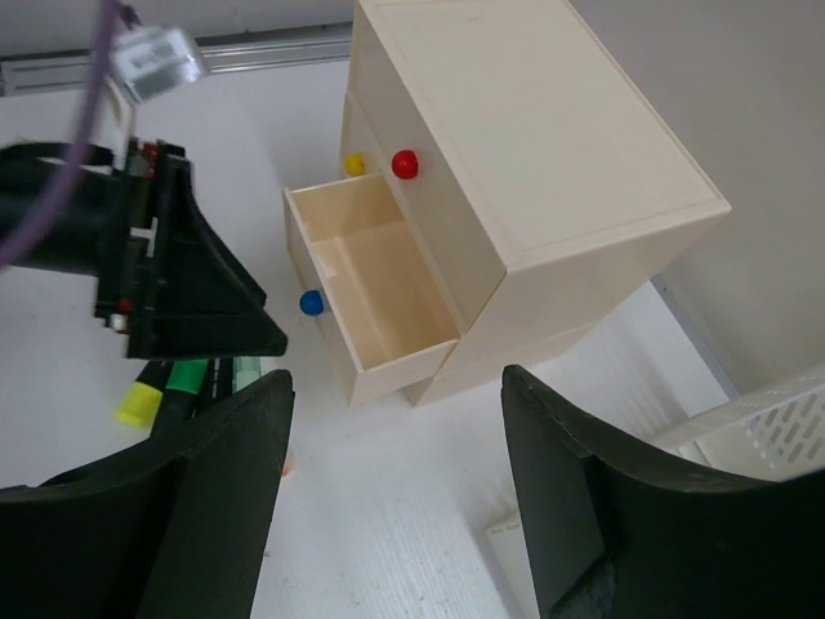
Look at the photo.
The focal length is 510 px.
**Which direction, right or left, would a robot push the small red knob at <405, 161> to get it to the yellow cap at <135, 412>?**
left

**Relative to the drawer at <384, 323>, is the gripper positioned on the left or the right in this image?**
right

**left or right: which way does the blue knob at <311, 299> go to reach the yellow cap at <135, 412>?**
left

